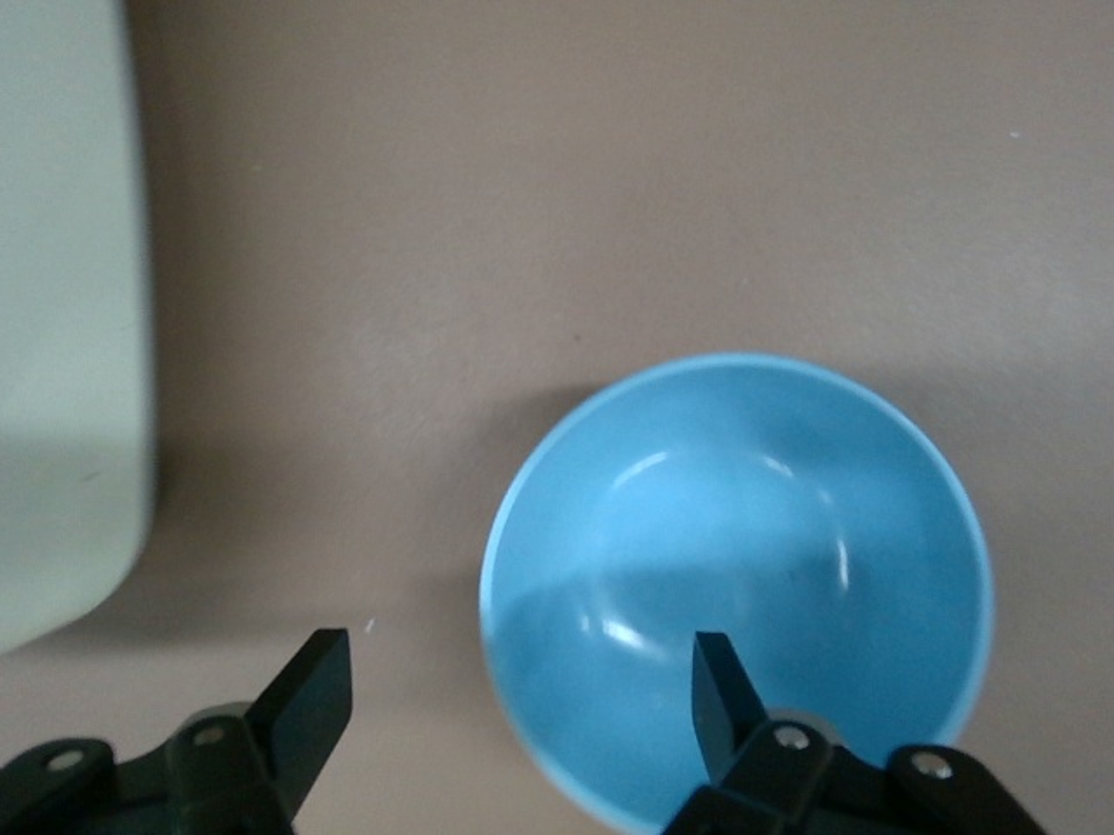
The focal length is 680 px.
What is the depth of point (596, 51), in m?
0.226
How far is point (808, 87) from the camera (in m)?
0.225
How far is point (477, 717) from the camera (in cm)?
23.7
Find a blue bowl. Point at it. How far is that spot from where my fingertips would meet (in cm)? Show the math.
Where the fingertips would meet: at (520, 679), depth ≈ 16.4 cm
Blue bowl: at (749, 496), depth ≈ 22.2 cm
Ahead = object depth - fingertip depth = 22.2 - 16.4 = 5.8 cm
Right of the fingertips ≈ 7.2 cm
Down from the fingertips ≈ -3.9 cm
Straight-line distance = √(ahead² + right² + down²) = √(5.8² + 7.2² + (-3.9)²) = 10.0 cm
